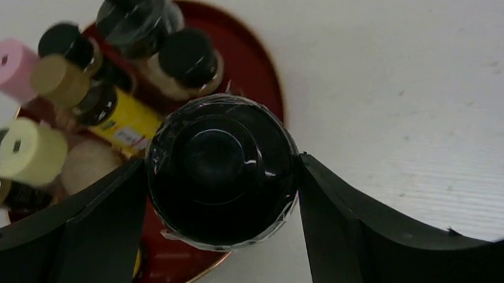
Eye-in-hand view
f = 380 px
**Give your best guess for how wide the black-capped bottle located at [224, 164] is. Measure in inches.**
2.2 in

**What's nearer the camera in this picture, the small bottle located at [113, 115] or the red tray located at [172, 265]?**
The small bottle

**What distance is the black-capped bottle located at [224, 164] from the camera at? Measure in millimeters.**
132 mm

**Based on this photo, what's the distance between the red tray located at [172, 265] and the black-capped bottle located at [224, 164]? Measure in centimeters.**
22.6 cm

